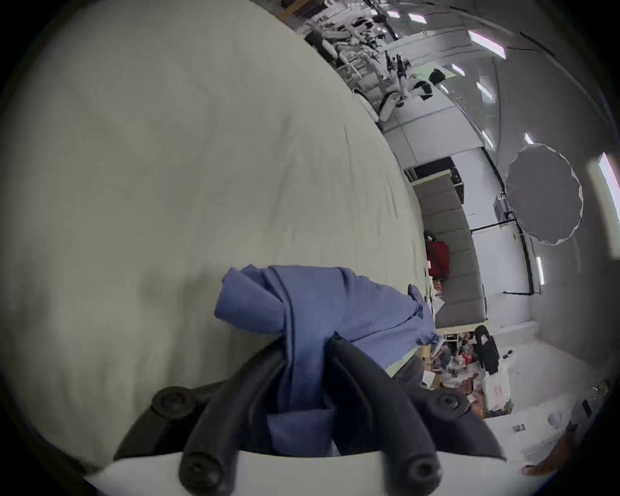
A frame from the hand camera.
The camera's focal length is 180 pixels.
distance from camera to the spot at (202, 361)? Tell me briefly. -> Looks like 0.086 meters.
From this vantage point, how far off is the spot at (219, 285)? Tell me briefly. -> Maybe 0.108 meters.
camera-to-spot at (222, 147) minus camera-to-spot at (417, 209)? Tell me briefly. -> My estimate is -0.995 meters.
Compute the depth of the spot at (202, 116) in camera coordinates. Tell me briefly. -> That's 0.113 meters.
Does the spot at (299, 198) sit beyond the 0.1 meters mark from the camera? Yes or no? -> yes
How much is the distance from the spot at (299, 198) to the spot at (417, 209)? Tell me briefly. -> Straight line: 1.224 meters.
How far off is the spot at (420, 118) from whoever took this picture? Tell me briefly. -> Around 2.376 meters.
